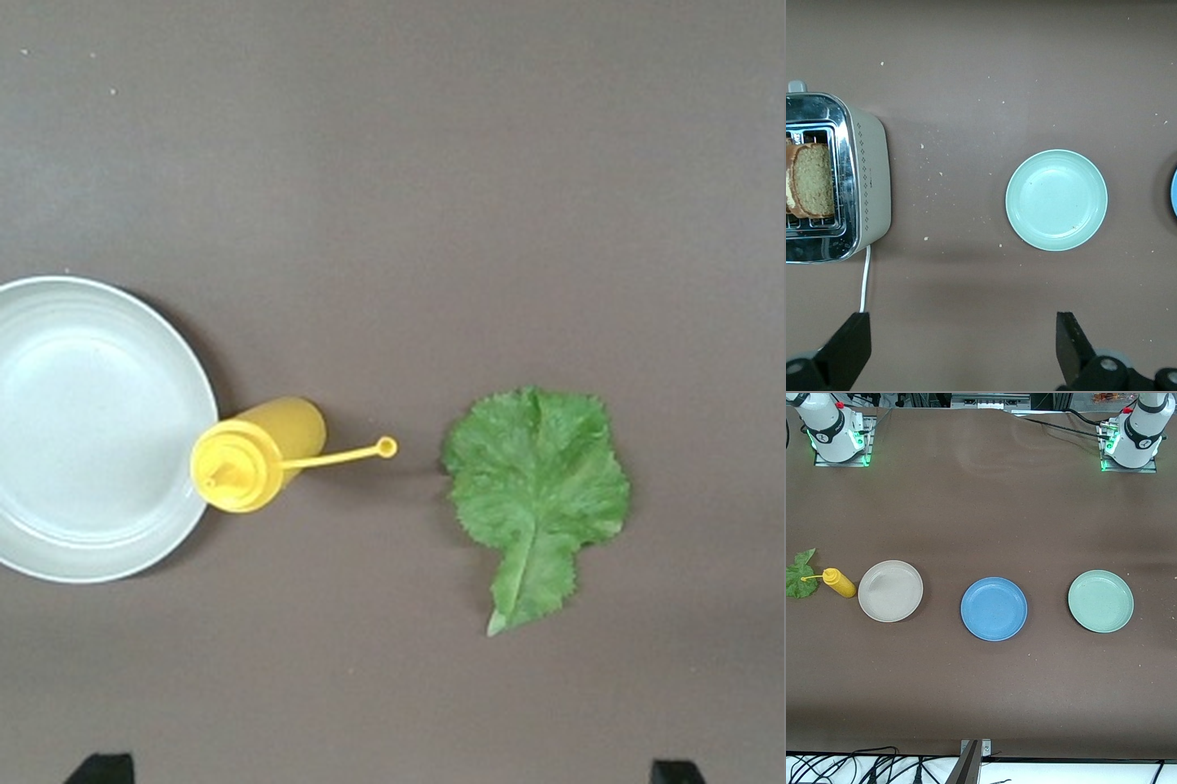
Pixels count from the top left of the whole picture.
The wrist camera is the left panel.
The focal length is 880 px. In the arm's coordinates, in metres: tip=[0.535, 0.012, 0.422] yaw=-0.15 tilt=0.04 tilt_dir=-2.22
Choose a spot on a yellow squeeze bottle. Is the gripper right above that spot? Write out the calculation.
Yellow squeeze bottle: at (257, 458)
Where the gripper would land: (448, 456)
Offset right in the picture ≈ -0.089 m
Offset up in the picture ≈ 0.022 m
Picture right, in the arm's axes = (cos(yaw), sin(yaw)) = (cos(-0.15), sin(-0.15)) = (0.989, -0.149)
Picture up, in the arm's axes = (-sin(yaw), cos(yaw)) = (0.149, 0.989)
Move = offset right × picture right + offset up × picture up = -0.089 × (0.989, -0.149) + 0.022 × (0.149, 0.989) = (-0.085, 0.035) m
Target = tip + move = (0.535, 0.012) + (-0.085, 0.035) = (0.450, 0.047) m
Length of the move = √((-0.085)² + 0.035²) = 0.092 m
Lined up (within 0.02 m)? 0.092 ≥ 0.02, so no
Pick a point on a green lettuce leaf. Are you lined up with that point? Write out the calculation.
Green lettuce leaf: at (538, 481)
Where the gripper would land: (448, 456)
Offset right in the picture ≈ 0.059 m
Offset up in the picture ≈ -0.016 m
Picture right, in the arm's axes = (cos(yaw), sin(yaw)) = (cos(-0.15), sin(-0.15)) = (0.989, -0.149)
Picture up, in the arm's axes = (-sin(yaw), cos(yaw)) = (0.149, 0.989)
Move = offset right × picture right + offset up × picture up = 0.059 × (0.989, -0.149) + (-0.016) × (0.149, 0.989) = (0.056, -0.025) m
Target = tip + move = (0.535, 0.012) + (0.056, -0.025) = (0.591, -0.013) m
Length of the move = √(0.056² + (-0.025)²) = 0.061 m
Lined up (within 0.02 m)? 0.061 ≥ 0.02, so no
